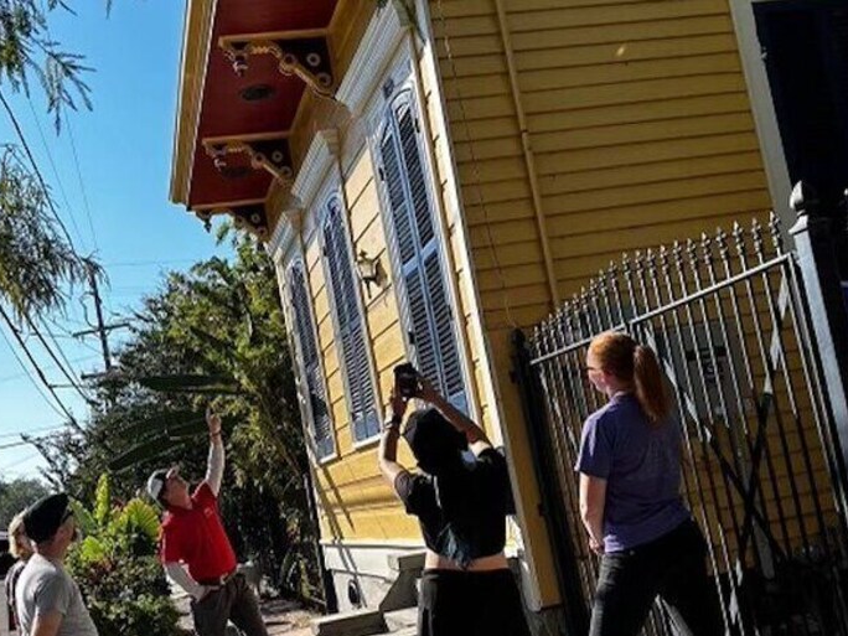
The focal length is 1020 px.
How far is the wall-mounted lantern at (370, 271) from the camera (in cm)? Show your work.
Edges: (361, 250), (369, 287)
Actual size ≈ 29.0 cm
Apparent size = √((369 − 361)² + (287 − 250)²) = 38 px
Distance from the camera = focal length × actual size ÷ apparent size = 1020 × 29.0 ÷ 38 = 778.4 cm
